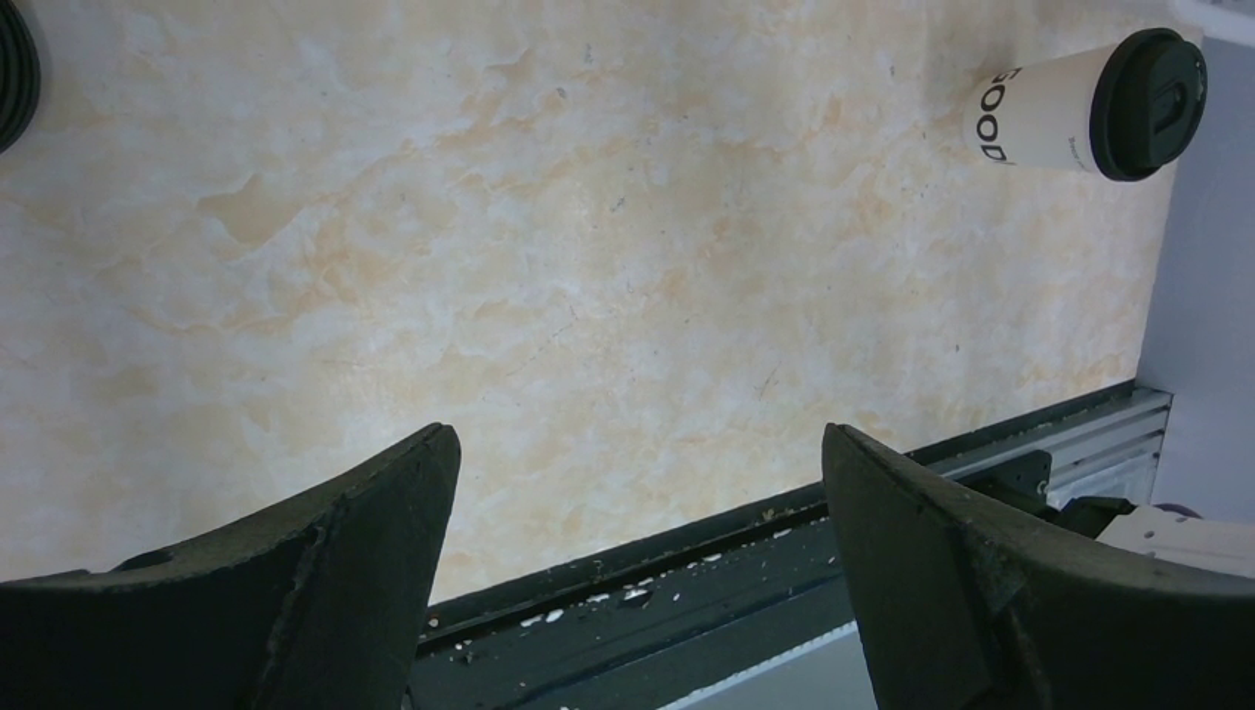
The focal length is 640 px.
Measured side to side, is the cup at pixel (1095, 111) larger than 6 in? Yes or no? no
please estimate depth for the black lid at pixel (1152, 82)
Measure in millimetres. It's 370 mm away.
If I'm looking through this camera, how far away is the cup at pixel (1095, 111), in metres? About 0.380 m.
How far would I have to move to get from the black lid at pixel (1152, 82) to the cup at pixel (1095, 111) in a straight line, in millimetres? It's about 31 mm.
